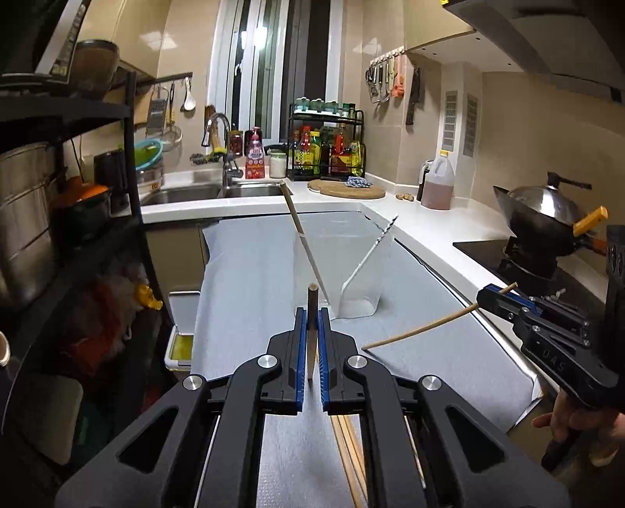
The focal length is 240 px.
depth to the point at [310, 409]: 240mm.
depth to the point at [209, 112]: 1091mm.
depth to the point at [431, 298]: 442mm.
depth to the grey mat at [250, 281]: 472mm.
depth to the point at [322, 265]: 344mm.
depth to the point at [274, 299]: 426mm.
